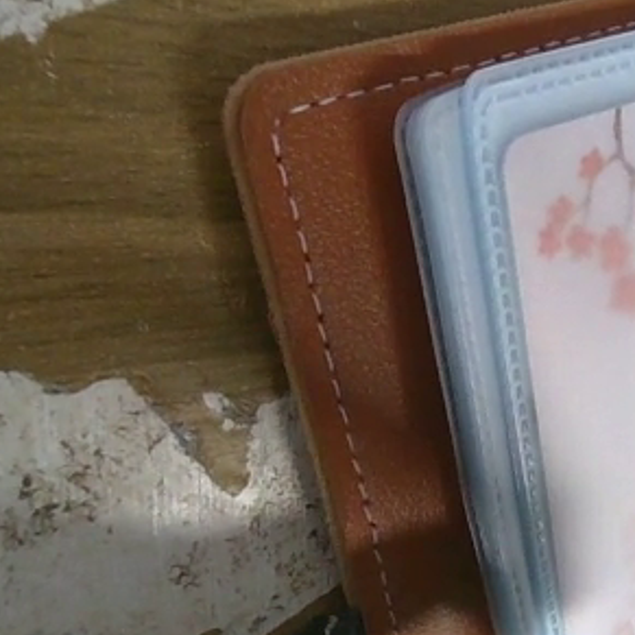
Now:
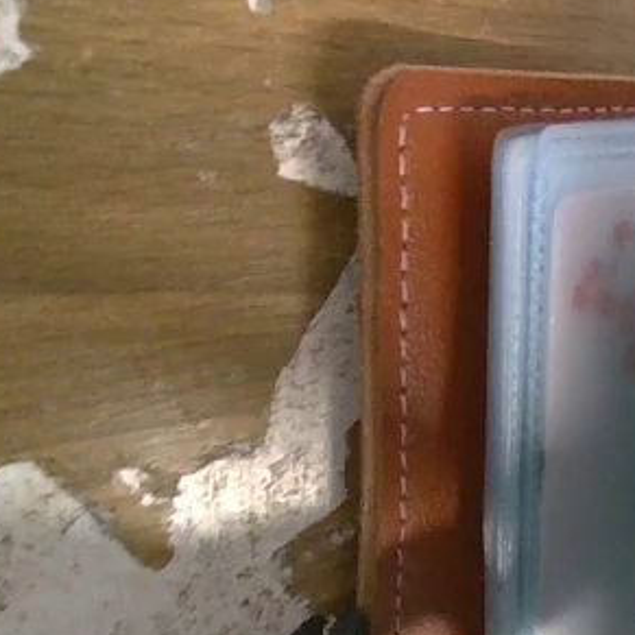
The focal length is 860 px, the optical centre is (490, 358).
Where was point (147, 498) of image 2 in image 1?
[227, 423]
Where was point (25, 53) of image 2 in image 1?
out of view
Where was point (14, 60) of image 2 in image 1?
out of view
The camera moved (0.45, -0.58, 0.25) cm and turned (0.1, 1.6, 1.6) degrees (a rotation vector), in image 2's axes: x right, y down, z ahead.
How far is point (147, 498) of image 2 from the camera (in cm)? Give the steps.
Same point in image 1: (227, 423)
Lens distortion: small
Corrected for the turn = (227, 423) rotated by (-0.1, -1.6, -1.6) degrees = (202, 433)
Parallax in y = 433 - 498 = -65 px
Pixels from centre = 433 - 358 = 75 px
Depth = (focal length * move down - pixels from centre * move ahead) / parallax = (860 * (-0.58) - 75 * 0.25) / (-65) = (-498.8 - 18.75) / (-65) = -517.55 / (-65) = 8.0 cm
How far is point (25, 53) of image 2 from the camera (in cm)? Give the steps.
Same point in image 1: out of view, so can't triangulate
Estimated depth ≈ 6.4 cm
